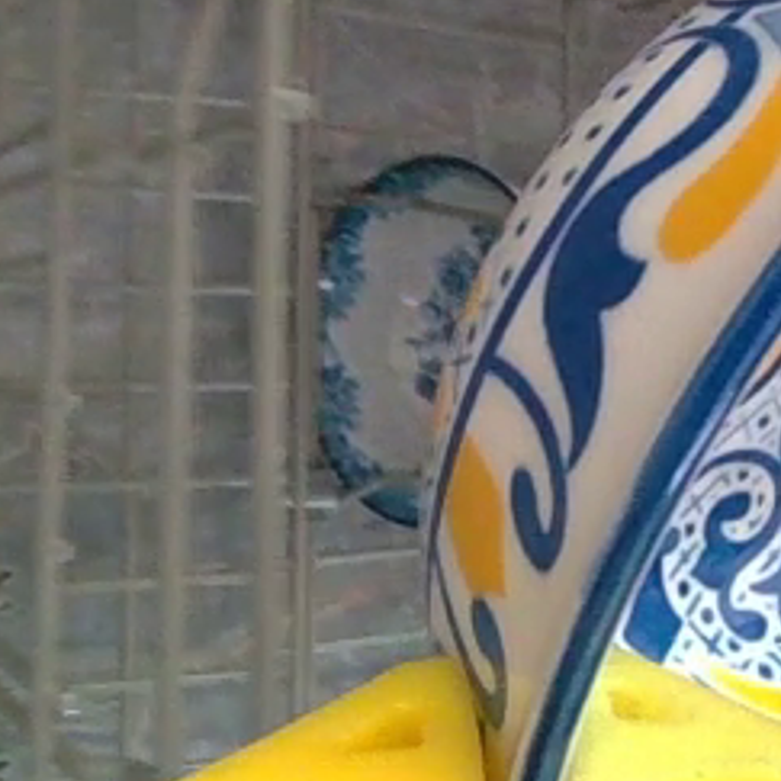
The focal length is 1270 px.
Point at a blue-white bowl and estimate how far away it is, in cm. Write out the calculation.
Location: (374, 329)
Endpoints: (341, 486), (436, 156)
Apparent span = √((436 - 341)² + (486 - 156)²) = 343 px
Physical span ≈ 11.4 cm
Depth = focal length × physical span / apparent span = 1270 × 11.4 / 343 = 42.2 cm
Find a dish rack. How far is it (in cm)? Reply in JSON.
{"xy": [278, 123], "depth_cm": 19.3}
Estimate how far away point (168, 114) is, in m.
0.43
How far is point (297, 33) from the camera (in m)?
0.46
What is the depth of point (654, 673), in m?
0.09
